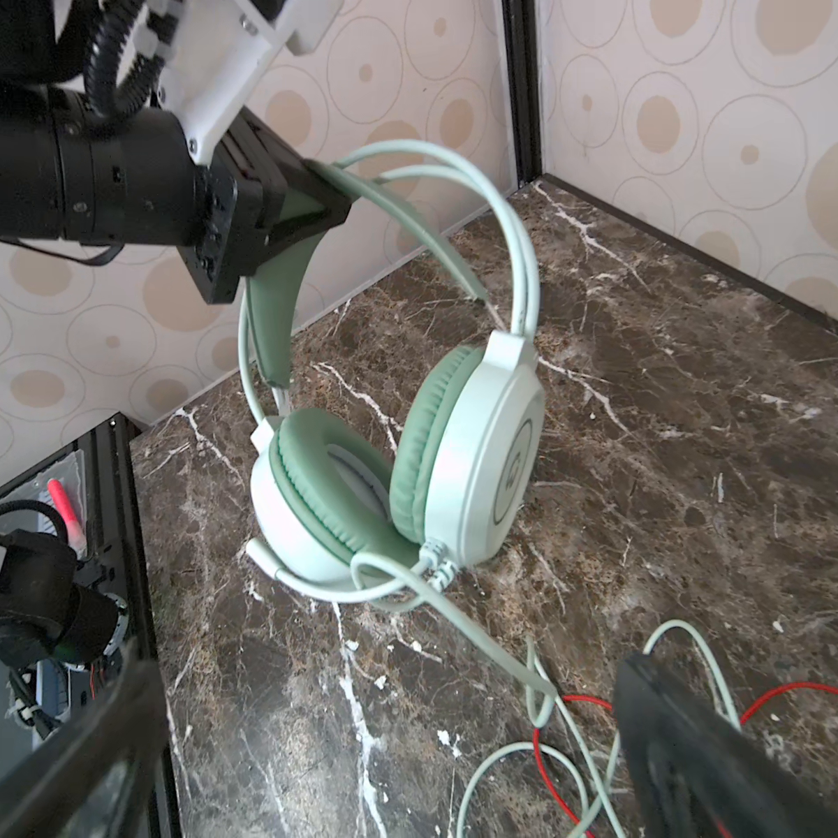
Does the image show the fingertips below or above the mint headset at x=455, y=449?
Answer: Below.
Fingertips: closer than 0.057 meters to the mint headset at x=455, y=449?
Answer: No.
